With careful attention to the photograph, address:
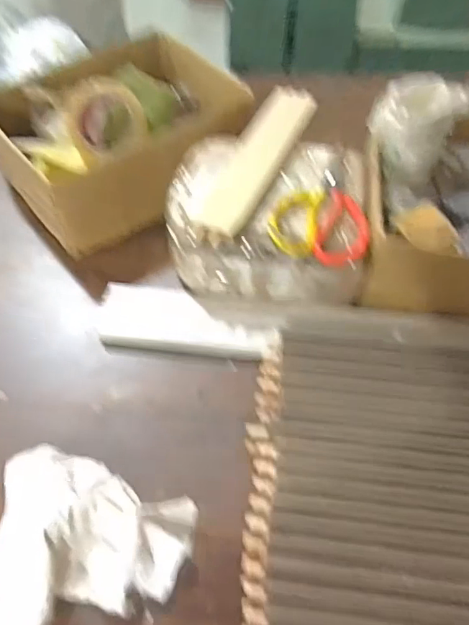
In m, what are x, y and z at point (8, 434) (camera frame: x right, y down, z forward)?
(-0.252, 0.137, 0.531)

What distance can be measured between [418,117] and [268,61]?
2.370ft

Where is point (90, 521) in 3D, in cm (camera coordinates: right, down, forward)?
(-13.2, 19.2, 43.7)

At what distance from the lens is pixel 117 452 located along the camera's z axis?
516 millimetres

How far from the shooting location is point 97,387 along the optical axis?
0.55 m

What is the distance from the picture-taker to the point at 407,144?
23.51 inches

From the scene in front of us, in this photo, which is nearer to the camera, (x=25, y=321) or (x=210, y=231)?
(x=210, y=231)

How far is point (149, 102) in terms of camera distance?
699 millimetres

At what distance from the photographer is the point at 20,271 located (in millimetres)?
656

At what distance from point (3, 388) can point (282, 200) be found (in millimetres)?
394

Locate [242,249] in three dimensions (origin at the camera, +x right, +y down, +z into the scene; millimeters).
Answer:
(9, -70, 561)

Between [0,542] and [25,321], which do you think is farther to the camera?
[25,321]

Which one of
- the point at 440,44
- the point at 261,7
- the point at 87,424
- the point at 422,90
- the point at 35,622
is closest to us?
the point at 35,622

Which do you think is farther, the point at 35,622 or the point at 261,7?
the point at 261,7

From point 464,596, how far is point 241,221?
1.343 ft

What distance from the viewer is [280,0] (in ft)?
3.57

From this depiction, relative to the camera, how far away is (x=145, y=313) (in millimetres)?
606

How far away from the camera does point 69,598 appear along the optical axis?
1.386ft

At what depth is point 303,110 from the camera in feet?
2.18

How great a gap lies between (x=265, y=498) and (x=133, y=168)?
1.416ft

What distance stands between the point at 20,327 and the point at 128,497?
278 mm

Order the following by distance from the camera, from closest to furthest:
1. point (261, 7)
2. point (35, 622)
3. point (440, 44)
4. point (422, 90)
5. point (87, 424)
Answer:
point (35, 622) → point (87, 424) → point (422, 90) → point (261, 7) → point (440, 44)

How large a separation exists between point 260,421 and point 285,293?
0.587ft
